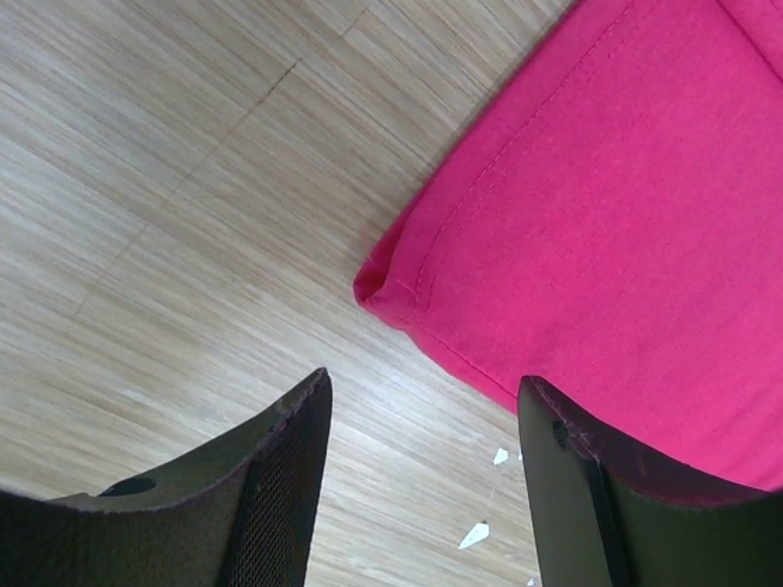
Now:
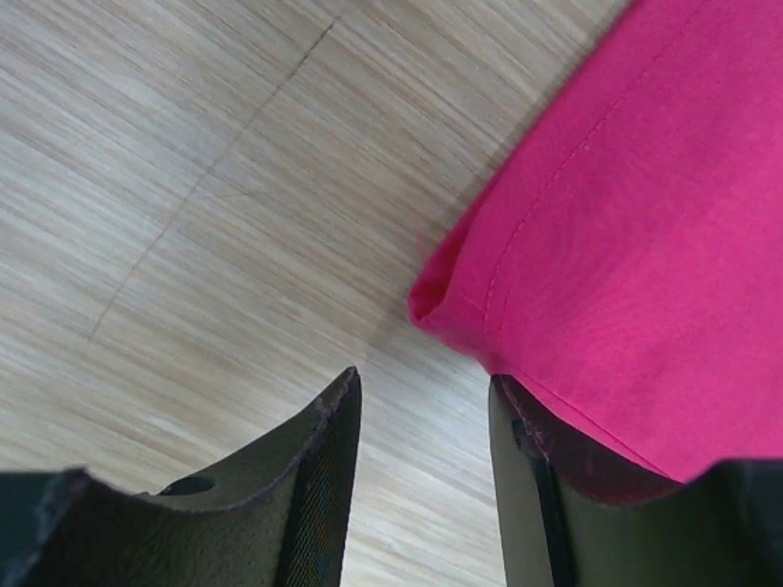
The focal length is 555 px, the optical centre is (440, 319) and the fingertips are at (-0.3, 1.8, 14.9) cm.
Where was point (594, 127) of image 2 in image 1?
[500, 152]
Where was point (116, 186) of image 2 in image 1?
[105, 188]
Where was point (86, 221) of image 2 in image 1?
[77, 217]
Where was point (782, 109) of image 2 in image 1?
[636, 144]
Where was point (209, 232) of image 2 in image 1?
[185, 228]
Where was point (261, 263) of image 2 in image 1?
[230, 255]
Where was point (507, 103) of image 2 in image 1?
[432, 131]
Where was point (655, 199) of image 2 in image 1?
[546, 208]
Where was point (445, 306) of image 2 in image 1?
[384, 291]
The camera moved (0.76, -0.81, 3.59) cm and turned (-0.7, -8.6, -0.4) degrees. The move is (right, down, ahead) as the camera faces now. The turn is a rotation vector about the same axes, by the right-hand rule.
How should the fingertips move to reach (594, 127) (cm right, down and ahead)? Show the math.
Match in image 1: (500, 152)
Lens distortion: small
Corrected for the turn = (500, 152) rotated by (0.7, 8.6, 0.4) degrees = (588, 140)
Parallax in y = 140 - 127 = 13 px
Pixels from centre = 140 - 319 = -179 px
Depth = (focal length * move down - pixels from centre * move ahead) / parallax = (555 * (-0.81) - (-179) * 3.59) / 13 = (-449.55 - (-642.61)) / 13 = 193.06 / 13 = 14.9 cm
Right of the camera = (x - centre x) * depth / focal length = (594 - 440) * 14.9 / 555 = 4.1 cm
Down from the camera = (y - centre y) * depth / focal length = (127 - 319) * 14.9 / 555 = -5.2 cm
Offset = (right, down, depth) - fingertips = (4.1, -5.2, 14.9) - (-0.3, 1.8, 14.9) = (4.4, -7.0, 0.0) cm
Between the fingers? no
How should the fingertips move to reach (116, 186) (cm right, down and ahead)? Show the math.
Match in image 1: (105, 188)
Lens distortion: small
Corrected for the turn = (105, 188) rotated by (0.7, 8.6, 0.4) degrees = (210, 189)
Parallax in x = 210 - 116 = 94 px
Pixels from centre = 210 - 440 = -230 px
Depth = (focal length * move right - pixels from centre * move ahead) / parallax = (555 * 0.76 - (-230) * 3.59) / 94 = (421.8 - (-825.7)) / 94 = 1247.5 / 94 = 13.3 cm
Right of the camera = (x - centre x) * depth / focal length = (116 - 440) * 13.3 / 555 = -7.8 cm
Down from the camera = (y - centre y) * depth / focal length = (186 - 319) * 13.3 / 555 = -3.2 cm
Offset = (right, down, depth) - fingertips = (-7.8, -3.2, 13.3) - (-0.3, 1.8, 14.9) = (-7.5, -5.0, -1.6) cm
Between the fingers? no
